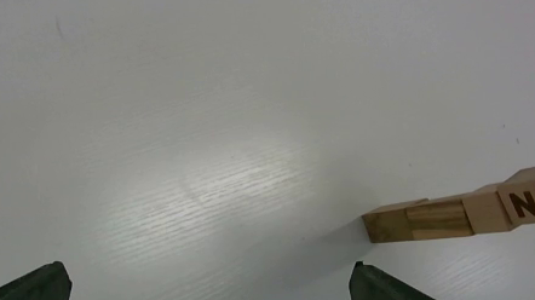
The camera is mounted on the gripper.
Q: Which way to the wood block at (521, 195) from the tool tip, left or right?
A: right
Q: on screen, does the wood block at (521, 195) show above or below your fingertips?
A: above
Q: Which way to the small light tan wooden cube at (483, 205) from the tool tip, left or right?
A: right
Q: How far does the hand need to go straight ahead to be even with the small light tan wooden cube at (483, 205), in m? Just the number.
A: 0.138
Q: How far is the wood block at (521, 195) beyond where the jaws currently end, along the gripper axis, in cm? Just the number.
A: 12.4
